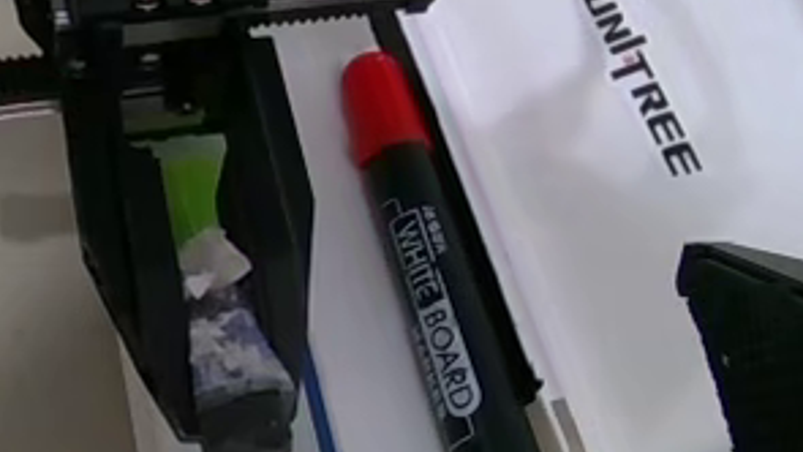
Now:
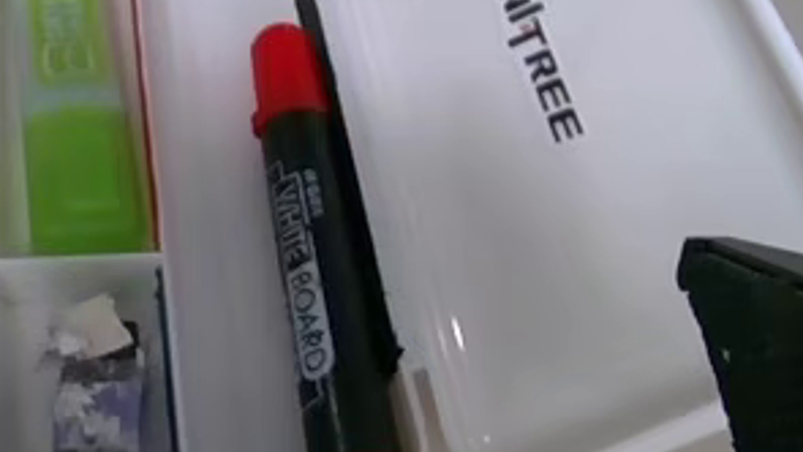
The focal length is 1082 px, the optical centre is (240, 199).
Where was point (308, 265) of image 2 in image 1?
[441, 303]
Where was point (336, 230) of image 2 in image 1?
[460, 265]
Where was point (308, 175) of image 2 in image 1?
[427, 211]
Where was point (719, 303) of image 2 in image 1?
on the gripper
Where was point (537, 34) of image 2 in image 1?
[642, 66]
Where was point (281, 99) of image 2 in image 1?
[385, 133]
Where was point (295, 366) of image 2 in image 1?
[438, 403]
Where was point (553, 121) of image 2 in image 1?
[669, 154]
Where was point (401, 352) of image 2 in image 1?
[540, 384]
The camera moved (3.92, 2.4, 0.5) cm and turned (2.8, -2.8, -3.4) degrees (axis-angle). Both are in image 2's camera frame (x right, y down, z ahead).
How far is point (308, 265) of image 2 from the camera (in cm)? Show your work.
Match in image 1: (441, 303)
Lens distortion: small
With the camera's turn undone = (441, 303) rotated by (-2.8, 2.8, 3.4) degrees = (489, 372)
Parallax in x = 489 - 308 = 181 px
Pixels from centre = 489 - 240 = 249 px
Depth = (focal length * move right - pixels from centre * move ahead) / parallax = (1082 * 3.92 - 249 * 0.5) / 181 = (4241.44 - 124.5) / 181 = 4116.94 / 181 = 22.7 cm
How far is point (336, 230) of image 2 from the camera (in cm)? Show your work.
Match in image 1: (460, 265)
Lens distortion: small
With the camera's turn undone = (460, 265) rotated by (-2.8, 2.8, 3.4) degrees = (511, 334)
Parallax in x = 511 - 336 = 175 px
Pixels from centre = 511 - 240 = 271 px
Depth = (focal length * move right - pixels from centre * move ahead) / parallax = (1082 * 3.92 - 271 * 0.5) / 175 = (4241.44 - 135.5) / 175 = 4105.94 / 175 = 23.5 cm
